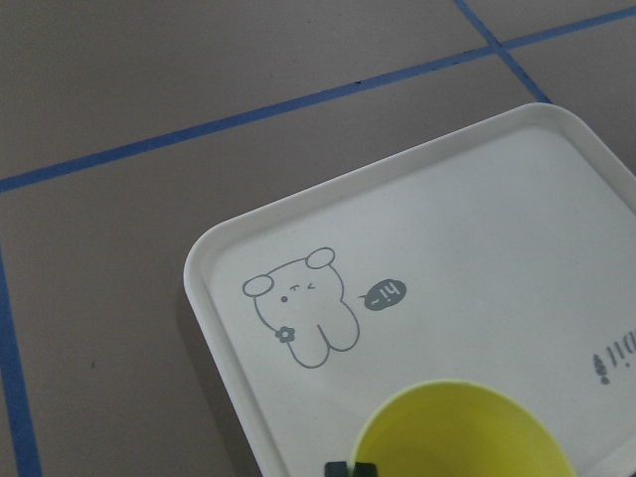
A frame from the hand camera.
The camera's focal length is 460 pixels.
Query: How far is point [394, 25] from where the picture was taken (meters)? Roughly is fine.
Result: 0.39
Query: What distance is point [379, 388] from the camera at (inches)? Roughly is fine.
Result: 10
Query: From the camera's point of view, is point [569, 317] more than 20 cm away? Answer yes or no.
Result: yes
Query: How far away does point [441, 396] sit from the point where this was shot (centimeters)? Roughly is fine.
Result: 21
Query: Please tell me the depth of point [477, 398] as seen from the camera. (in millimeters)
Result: 210
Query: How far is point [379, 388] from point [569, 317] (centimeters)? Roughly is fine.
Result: 13
